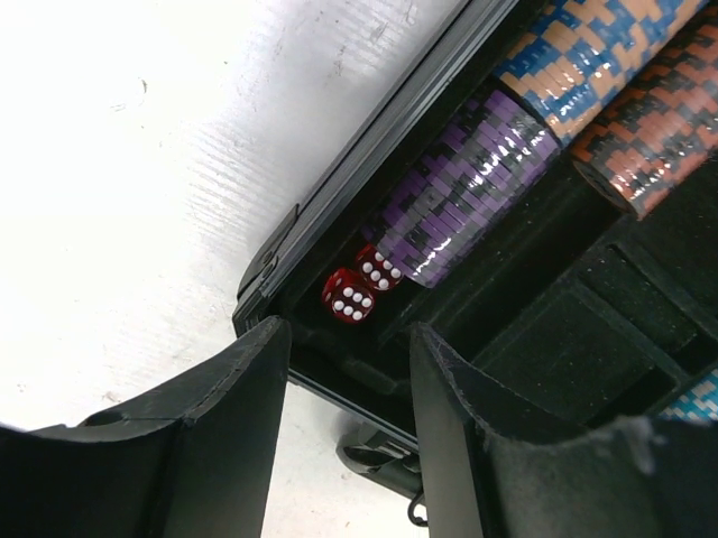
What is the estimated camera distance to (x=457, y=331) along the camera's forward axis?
0.749ft

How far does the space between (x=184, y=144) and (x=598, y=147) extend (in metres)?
0.15

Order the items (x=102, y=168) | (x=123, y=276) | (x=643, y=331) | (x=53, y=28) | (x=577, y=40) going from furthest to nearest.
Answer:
(x=643, y=331) → (x=123, y=276) → (x=102, y=168) → (x=53, y=28) → (x=577, y=40)

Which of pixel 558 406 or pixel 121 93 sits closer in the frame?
pixel 121 93

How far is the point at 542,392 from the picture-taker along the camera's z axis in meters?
0.26

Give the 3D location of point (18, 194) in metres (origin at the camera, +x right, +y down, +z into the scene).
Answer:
(-0.137, -0.030, 0.195)

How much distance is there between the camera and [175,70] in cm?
18.0

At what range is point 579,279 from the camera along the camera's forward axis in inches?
8.36

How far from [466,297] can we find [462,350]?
2.5 centimetres

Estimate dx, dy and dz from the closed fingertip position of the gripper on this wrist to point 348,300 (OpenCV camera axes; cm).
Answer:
(-0.1, -0.6, 5.1)

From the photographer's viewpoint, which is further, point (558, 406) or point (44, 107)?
point (558, 406)

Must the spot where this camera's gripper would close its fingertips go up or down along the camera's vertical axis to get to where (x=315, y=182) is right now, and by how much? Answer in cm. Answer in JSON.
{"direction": "up", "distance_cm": 5.4}

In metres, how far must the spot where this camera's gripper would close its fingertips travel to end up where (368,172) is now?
0.05

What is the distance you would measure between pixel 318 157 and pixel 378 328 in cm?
7.6

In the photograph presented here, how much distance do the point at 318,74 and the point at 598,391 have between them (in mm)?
215

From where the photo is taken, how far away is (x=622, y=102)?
0.552ft

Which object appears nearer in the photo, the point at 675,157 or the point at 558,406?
the point at 675,157

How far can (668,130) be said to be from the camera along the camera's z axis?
0.16 metres

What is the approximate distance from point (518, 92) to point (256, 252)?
124 mm

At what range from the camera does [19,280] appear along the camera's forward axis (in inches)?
8.35

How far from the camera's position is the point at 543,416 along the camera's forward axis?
75mm

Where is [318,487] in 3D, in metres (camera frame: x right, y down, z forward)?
(-0.024, 0.130, 0.287)

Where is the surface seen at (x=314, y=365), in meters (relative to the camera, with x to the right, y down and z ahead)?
(-0.017, 0.038, 0.190)

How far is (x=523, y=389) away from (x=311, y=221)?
0.521ft

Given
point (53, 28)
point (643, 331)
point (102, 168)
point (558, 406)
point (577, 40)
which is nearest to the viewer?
point (577, 40)

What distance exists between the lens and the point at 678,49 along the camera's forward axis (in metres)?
0.16

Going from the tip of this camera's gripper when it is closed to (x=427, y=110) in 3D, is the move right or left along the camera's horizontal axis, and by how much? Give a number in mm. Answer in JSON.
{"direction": "right", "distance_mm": 25}
